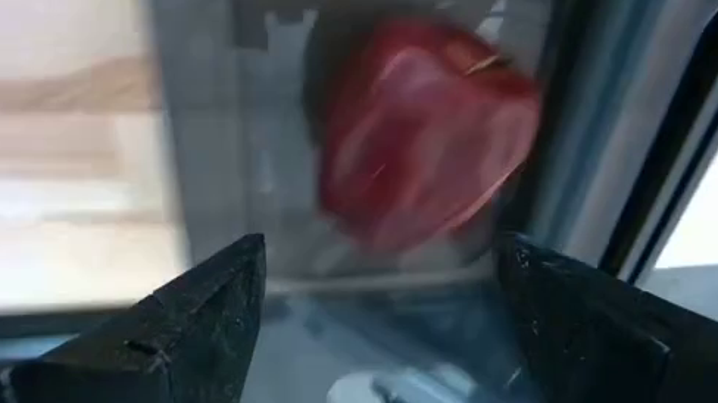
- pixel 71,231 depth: 20 centimeters.
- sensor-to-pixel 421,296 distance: 24 centimeters.
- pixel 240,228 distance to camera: 20 centimeters.
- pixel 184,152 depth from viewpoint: 18 centimeters.
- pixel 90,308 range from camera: 22 centimeters.
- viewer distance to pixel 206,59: 16 centimeters.
